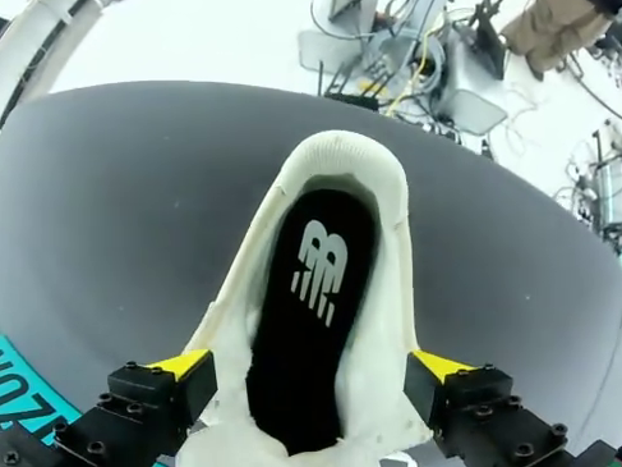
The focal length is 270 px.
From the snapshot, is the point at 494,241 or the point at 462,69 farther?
the point at 462,69

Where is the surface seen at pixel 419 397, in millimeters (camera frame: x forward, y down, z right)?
(81, 60, 41)

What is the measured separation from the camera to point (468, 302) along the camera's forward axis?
19.6cm

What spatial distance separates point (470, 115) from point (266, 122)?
0.917m

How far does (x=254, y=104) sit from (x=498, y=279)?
26.5 centimetres

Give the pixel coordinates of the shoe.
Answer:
(344,158)

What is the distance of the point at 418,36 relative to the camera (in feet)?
2.241

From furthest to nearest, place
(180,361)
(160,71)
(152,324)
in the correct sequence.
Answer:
(160,71), (152,324), (180,361)

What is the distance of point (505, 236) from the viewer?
202 millimetres

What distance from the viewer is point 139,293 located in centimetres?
19.5

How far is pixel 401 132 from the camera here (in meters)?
0.210

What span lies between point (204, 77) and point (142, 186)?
3.728ft

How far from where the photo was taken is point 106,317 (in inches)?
7.56

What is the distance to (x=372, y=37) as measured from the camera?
2.351ft

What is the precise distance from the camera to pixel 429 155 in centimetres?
20.8

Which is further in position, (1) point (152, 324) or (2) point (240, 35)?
(2) point (240, 35)

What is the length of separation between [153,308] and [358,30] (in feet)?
3.054

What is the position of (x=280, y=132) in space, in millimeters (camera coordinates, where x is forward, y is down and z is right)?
(209, -83, -25)
